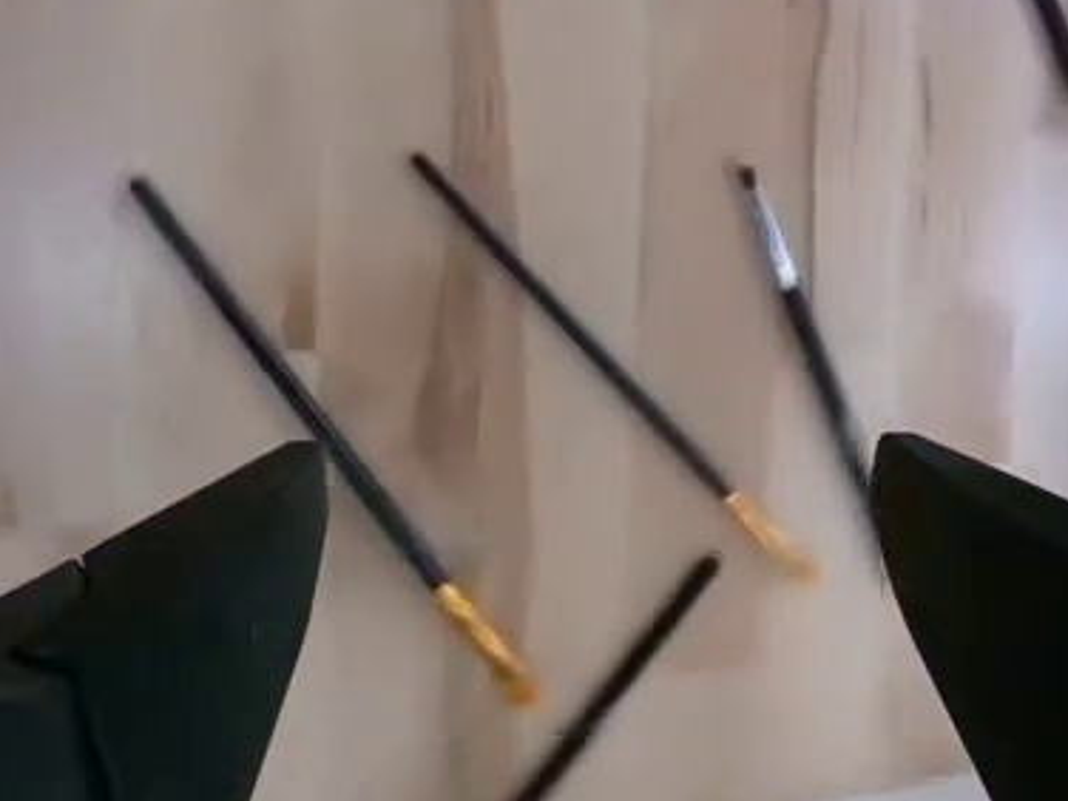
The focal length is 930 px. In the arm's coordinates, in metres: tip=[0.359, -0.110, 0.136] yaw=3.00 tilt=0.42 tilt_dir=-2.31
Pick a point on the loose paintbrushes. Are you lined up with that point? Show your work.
Loose paintbrushes: at (597, 350)
Spot straight below the gripper: (441, 395)
Gap right in the picture ≈ 0.045 m
Gap up in the picture ≈ 0.012 m
Picture right, in the arm's axes = (cos(yaw), sin(yaw)) = (cos(3.00), sin(3.00)) = (-0.990, 0.141)
Picture up, in the arm's axes = (-sin(yaw), cos(yaw)) = (-0.141, -0.990)
Move = gap right * picture right + gap up * picture up = 0.045 * (-0.990, 0.141) + 0.012 * (-0.141, -0.990) = (-0.046, -0.006) m
Goal = tip + move = (0.359, -0.110) + (-0.046, -0.006) = (0.313, -0.116) m
Distance to move = sqrt((-0.046)^2 + (-0.006)^2) = 0.046 m
Lined up (within 0.02 m)? 0.046 >= 0.02, so no
